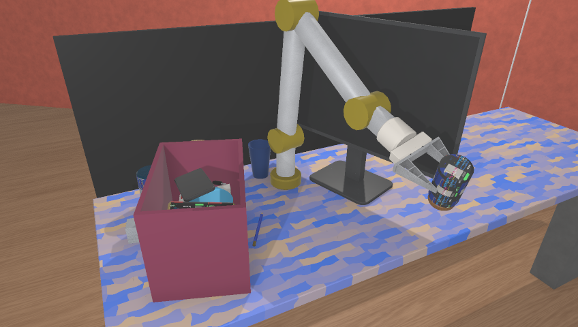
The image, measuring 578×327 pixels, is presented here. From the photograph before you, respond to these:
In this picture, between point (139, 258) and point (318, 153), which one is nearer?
point (139, 258)

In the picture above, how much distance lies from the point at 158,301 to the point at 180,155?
346mm

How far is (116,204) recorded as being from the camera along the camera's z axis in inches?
43.40

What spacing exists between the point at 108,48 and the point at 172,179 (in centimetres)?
56.3

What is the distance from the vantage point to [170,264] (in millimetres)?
757

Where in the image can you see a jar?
[450, 181]

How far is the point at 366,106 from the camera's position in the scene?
0.843 metres

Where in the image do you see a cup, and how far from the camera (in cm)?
(260, 158), 118.9 cm

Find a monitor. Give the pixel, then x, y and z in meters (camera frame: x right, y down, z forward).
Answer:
(412, 84), at (0.301, -0.194, 0.954)

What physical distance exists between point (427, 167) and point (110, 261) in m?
0.807

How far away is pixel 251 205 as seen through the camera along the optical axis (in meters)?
1.105

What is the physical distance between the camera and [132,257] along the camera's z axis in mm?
915

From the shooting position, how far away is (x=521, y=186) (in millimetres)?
1206

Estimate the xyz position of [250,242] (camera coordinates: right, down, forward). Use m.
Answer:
(-0.095, 0.195, 0.965)

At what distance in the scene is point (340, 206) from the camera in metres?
1.105

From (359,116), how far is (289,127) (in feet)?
0.907

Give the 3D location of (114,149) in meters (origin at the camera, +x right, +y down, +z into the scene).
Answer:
(-0.628, -0.050, 1.404)

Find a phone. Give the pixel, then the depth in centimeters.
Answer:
(193, 184), 85.6 centimeters

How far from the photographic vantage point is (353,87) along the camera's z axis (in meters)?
0.876

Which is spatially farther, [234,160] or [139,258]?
[234,160]
